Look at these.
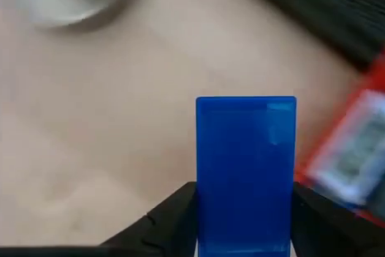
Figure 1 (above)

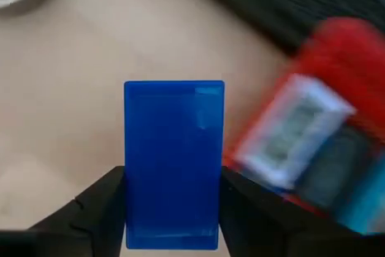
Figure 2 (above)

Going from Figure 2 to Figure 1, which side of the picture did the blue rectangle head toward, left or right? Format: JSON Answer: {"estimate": "right"}
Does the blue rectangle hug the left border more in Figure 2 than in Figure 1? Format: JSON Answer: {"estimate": "yes"}
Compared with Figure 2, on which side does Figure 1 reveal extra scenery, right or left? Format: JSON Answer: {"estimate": "left"}
